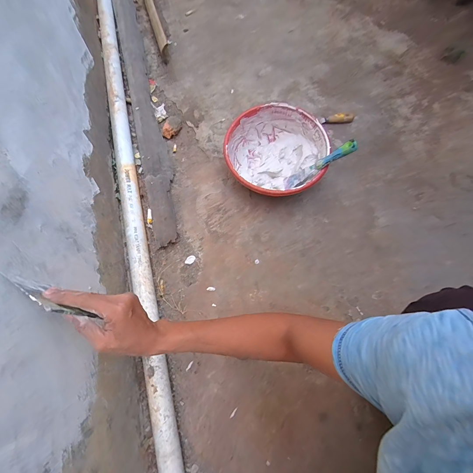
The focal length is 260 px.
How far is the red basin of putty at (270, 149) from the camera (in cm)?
68.8
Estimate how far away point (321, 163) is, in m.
0.61
